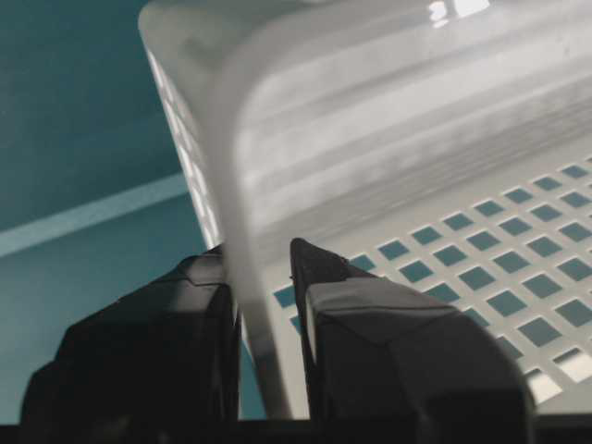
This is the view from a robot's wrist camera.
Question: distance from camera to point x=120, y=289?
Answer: 14.0 in

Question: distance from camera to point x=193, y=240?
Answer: 14.3 in

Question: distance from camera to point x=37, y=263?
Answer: 13.0 in

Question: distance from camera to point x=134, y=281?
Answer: 14.0 in

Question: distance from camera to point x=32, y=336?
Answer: 13.5 in

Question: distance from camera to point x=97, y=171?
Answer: 12.8 in

